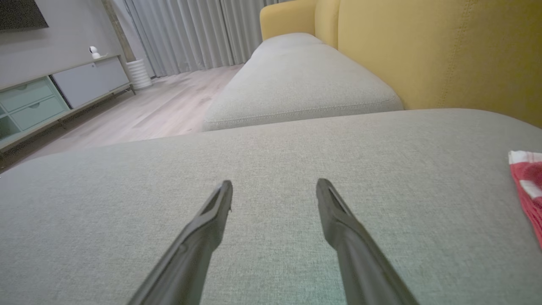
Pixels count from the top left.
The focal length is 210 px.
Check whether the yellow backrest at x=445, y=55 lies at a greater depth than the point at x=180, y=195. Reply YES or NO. YES.
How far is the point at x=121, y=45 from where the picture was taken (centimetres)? I'd estimate 275.4 cm.
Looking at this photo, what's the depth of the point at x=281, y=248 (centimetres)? Estimated at 16.6 cm.
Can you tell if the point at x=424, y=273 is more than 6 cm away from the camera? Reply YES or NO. YES.
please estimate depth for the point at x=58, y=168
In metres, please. About 0.363 m.
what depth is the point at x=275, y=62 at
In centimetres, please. 91.0 cm, roughly.
